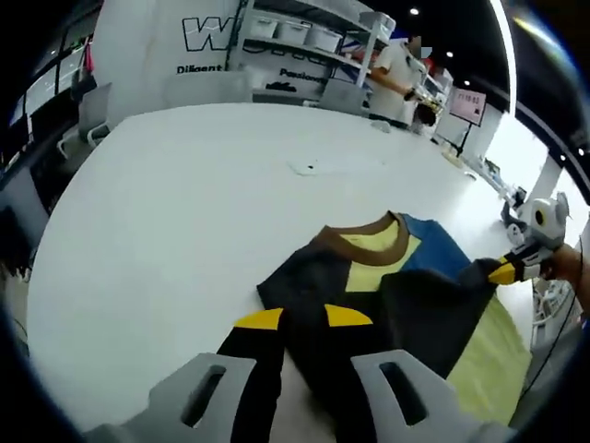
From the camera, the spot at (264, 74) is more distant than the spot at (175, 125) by 59.1 inches.
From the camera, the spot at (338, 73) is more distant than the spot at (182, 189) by 80.3 inches.
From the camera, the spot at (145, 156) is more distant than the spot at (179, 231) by 3.6 inches.
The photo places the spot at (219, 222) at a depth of 7.5 inches.
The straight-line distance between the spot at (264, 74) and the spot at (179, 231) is 99.6 inches.
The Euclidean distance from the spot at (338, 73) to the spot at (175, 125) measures 111.8 inches.
